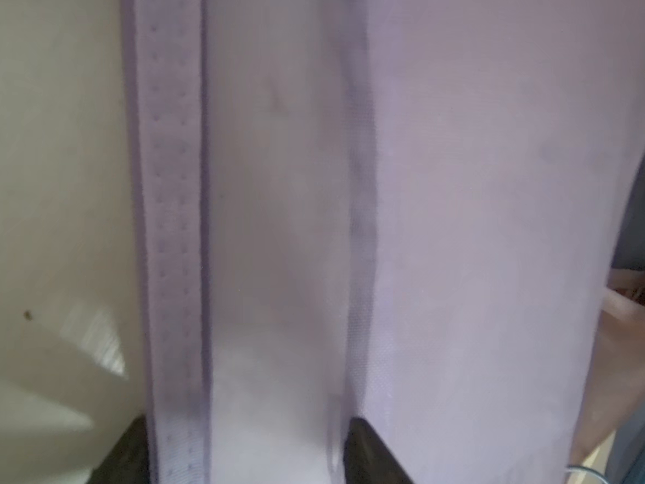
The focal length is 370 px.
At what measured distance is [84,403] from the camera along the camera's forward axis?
0.077 metres

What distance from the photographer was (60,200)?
0.061 meters

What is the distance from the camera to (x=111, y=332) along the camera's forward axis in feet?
0.247

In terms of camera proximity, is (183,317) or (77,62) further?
(183,317)

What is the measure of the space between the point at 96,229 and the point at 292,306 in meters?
0.051

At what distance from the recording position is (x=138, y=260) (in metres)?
0.072

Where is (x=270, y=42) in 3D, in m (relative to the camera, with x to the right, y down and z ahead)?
(-0.011, -0.037, 0.071)

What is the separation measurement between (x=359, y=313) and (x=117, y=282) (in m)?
0.067

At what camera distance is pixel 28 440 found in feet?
0.234

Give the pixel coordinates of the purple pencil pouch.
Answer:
(467, 188)

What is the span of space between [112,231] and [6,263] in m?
0.020

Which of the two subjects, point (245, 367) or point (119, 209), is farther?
point (245, 367)

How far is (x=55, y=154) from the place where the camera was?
58mm

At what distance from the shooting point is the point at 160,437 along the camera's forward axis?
8.0 cm

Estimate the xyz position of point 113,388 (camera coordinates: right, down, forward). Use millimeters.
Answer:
(-49, 33, 80)

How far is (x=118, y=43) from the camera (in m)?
0.058
